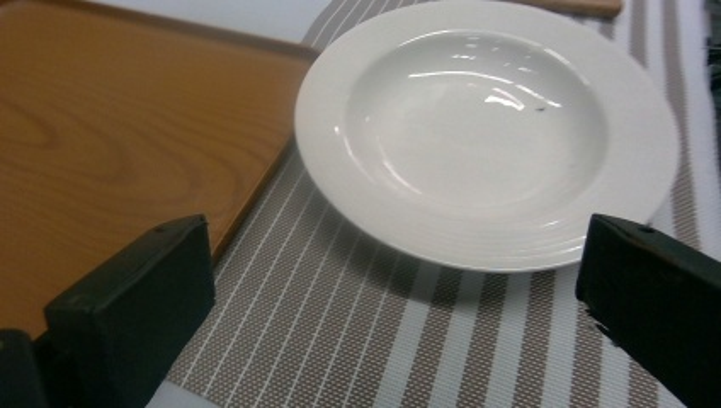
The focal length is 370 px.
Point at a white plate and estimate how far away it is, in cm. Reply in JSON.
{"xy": [487, 131], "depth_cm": 23.6}
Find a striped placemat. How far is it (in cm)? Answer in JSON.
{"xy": [349, 325], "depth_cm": 18.4}
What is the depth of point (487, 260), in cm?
16.6
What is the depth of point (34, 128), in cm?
27.3
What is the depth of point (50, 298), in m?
0.201
